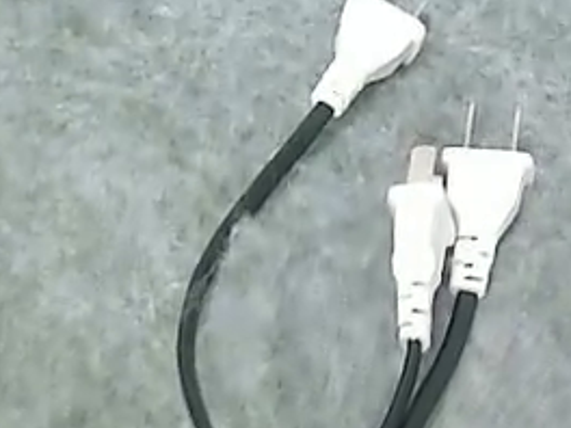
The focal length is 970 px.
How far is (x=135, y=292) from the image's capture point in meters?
0.228

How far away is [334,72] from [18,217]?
3.57 inches

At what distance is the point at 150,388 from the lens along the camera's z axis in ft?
0.712

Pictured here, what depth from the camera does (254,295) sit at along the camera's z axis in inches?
9.18

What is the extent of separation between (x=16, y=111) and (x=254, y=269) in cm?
7.0

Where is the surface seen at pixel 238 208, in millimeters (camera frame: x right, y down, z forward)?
(-11, -1, 244)

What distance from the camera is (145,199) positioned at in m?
0.240

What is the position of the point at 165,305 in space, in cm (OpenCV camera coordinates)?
(-2.8, 2.1, 22.7)

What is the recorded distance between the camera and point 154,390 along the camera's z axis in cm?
21.7

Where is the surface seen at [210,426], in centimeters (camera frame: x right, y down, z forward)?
(-1.7, 4.7, 21.4)

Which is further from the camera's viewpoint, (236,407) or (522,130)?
(522,130)

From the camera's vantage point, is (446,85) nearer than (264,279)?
No

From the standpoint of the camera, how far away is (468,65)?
0.285 m

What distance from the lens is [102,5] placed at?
267 millimetres

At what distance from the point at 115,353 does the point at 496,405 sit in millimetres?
92

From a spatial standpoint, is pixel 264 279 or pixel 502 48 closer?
pixel 264 279

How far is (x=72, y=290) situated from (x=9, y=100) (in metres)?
0.053

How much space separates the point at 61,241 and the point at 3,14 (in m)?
0.067

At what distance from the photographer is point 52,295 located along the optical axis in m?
0.223

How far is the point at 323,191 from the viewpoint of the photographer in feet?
0.828

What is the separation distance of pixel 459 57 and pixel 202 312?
11.4cm
